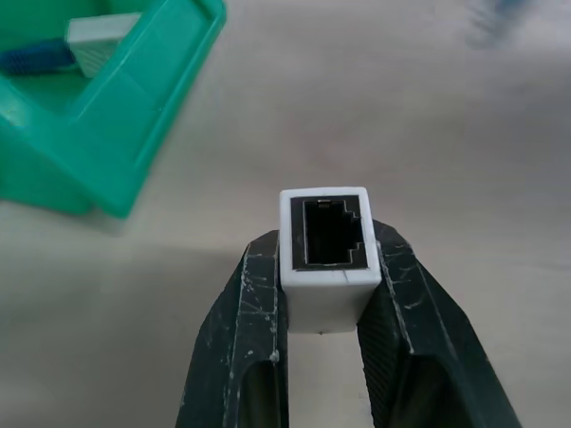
the white coupler at pixel (325, 251) depth value: 8.3 cm
distance camera to the spot at pixel (332, 194): 8.1 cm
which nearer the spot at pixel (260, 344) vs the spot at pixel (314, 139): the spot at pixel (260, 344)
the spot at pixel (98, 31) depth (from camera): 16.3 cm
the spot at pixel (309, 98) distance to camera: 17.2 cm
